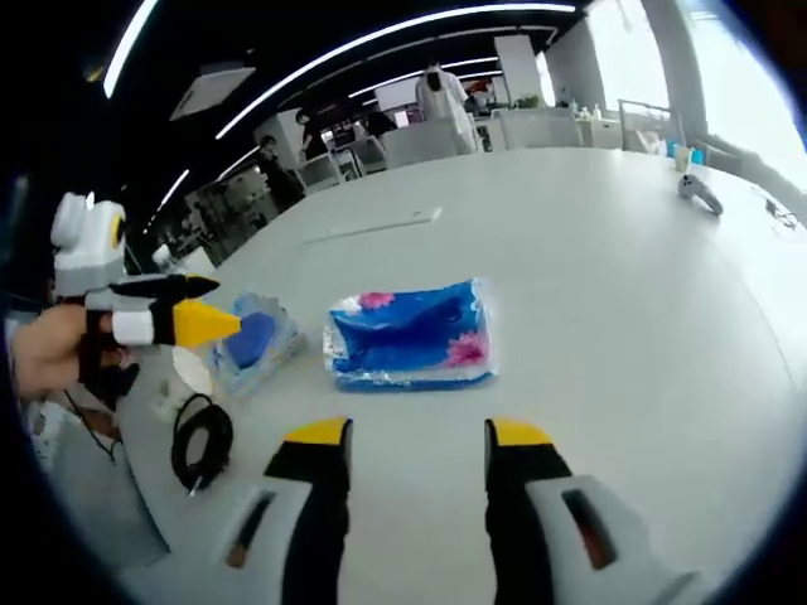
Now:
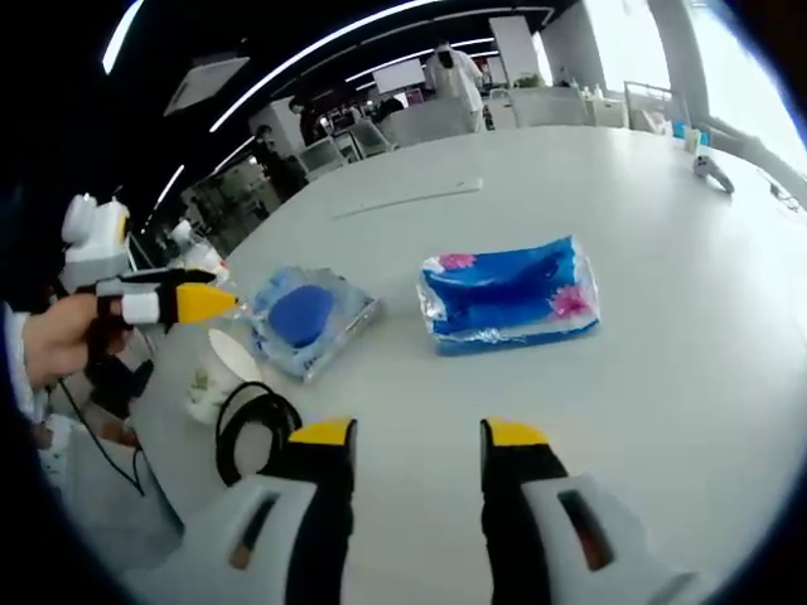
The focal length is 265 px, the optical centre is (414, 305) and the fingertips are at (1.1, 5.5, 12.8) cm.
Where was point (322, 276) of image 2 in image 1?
[272, 305]
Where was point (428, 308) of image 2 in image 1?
[329, 346]
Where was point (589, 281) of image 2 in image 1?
[485, 330]
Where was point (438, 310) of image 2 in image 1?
[339, 349]
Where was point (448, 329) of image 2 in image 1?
[347, 367]
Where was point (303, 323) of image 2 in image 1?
[249, 346]
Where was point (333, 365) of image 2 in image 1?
[259, 389]
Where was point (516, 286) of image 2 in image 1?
[412, 331]
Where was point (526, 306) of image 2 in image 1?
[423, 351]
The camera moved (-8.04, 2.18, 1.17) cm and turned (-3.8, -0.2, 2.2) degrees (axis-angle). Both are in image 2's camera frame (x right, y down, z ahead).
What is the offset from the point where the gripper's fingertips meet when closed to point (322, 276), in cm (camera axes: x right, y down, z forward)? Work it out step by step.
Same point in image 1: (272, 305)
Lens distortion: too large to triangulate
Depth by eye ≈ 31.6 cm
Right of the camera ≈ -11.6 cm
Down from the camera ≈ -3.6 cm
Offset = (right, down, depth) - fingertips = (-11.6, -3.6, 31.6) - (1.1, 5.5, 12.8) = (-12.7, -9.1, 18.8) cm
Is that point where the fingertips would close? no
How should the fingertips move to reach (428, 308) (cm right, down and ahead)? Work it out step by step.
Same point in image 1: (329, 346)
Lens distortion: small
With the camera's turn undone = (329, 346) rotated by (3.8, 0.2, -2.2) degrees = (332, 331)
Parallax in x = 332 - 428 = -96 px
Pixels from centre = 332 - 414 = -82 px
Depth = (focal length · move right - pixels from centre · move ahead) / parallax = (265 · (-8.04) - (-82) · 1.17) / (-96) = (-2130.6 - (-95.94)) / (-96) = -2034.66 / (-96) = 21.2 cm
Right of the camera = (x - centre x) · depth / focal length = (428 - 414) · 21.2 / 265 = 1.1 cm
Down from the camera = (y - centre y) · depth / focal length = (308 - 305) · 21.2 / 265 = 0.2 cm
Offset = (right, down, depth) - fingertips = (1.1, 0.2, 21.2) - (1.1, 5.5, 12.8) = (0.0, -5.3, 8.4) cm
Is that point where the fingertips would close? no
